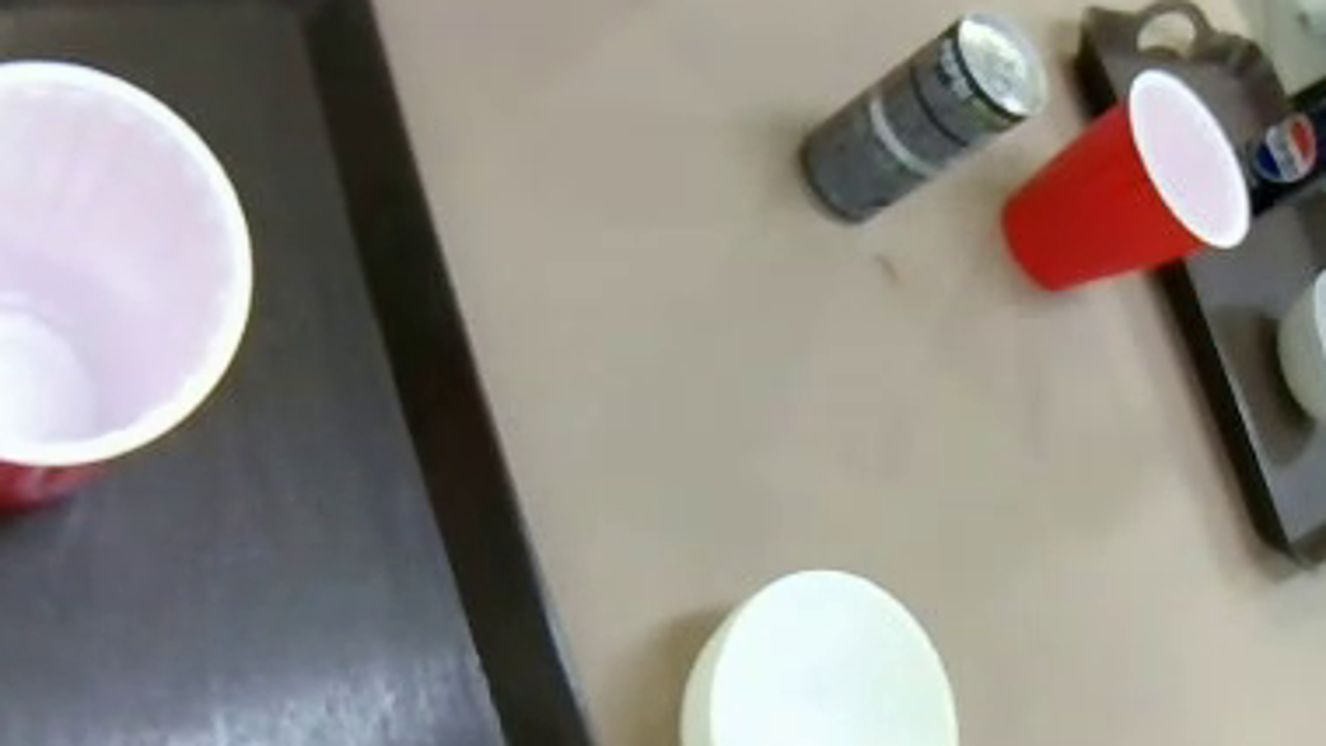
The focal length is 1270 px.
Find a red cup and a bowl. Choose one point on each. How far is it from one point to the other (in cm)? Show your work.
Red cup: pixel (1145, 190), depth ≈ 59.1 cm
Bowl: pixel (820, 709), depth ≈ 43.6 cm
Gap in the image plane ≈ 26.5 cm
Depth gap = 59.1 - 43.6 = 15.5 cm
Straight-line distance = √(gap in the image plane² + depth gap²) = √(26.5² + 15.5²) = 30.7 cm
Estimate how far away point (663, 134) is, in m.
0.542
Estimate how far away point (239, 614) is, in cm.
36.1
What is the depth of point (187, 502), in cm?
36.1
